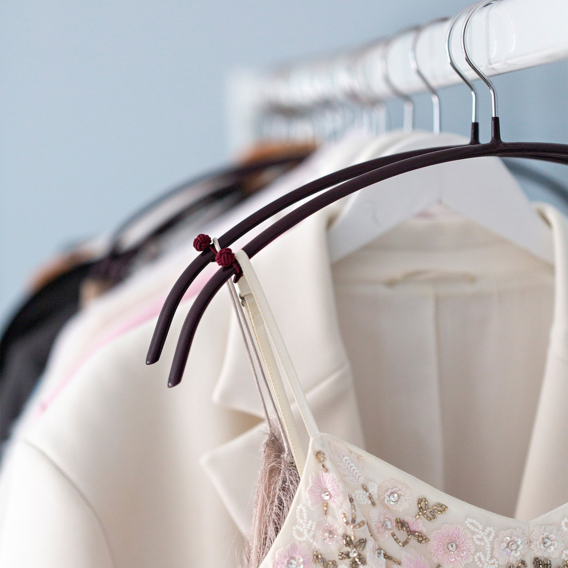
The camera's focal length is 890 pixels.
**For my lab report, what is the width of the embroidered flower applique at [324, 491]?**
2.3 cm

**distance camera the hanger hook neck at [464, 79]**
58.2 cm

